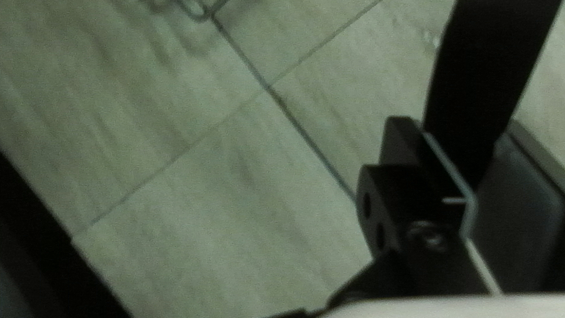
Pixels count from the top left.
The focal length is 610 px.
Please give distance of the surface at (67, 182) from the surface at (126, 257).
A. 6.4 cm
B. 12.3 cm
A
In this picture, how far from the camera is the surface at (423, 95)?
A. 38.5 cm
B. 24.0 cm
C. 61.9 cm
A
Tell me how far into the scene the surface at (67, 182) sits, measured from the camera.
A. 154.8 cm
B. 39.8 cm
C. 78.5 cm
B
